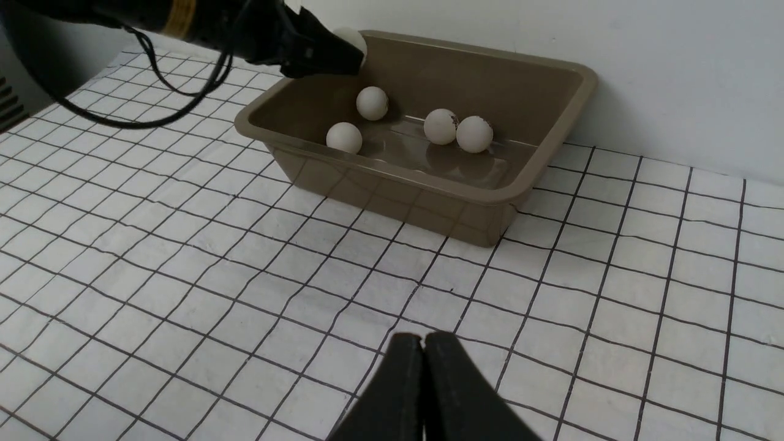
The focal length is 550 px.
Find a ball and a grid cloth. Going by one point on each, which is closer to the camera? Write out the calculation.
Ball: pixel (442, 121), depth: about 62.1 cm
Grid cloth: pixel (211, 293), depth: about 51.9 cm
Compare the depths: 51.9 < 62.1
Closer: grid cloth
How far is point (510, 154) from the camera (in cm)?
62.0
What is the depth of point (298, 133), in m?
0.629
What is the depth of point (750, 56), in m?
0.485
